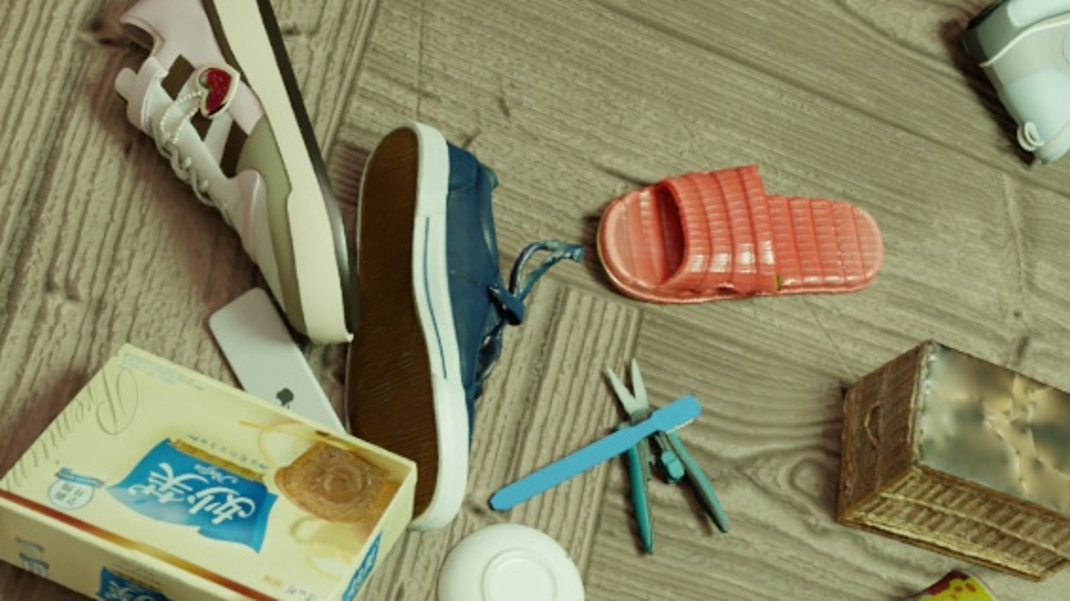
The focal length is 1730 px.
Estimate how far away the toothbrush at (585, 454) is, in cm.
121.7
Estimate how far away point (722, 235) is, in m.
1.287
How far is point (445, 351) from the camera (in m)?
1.125
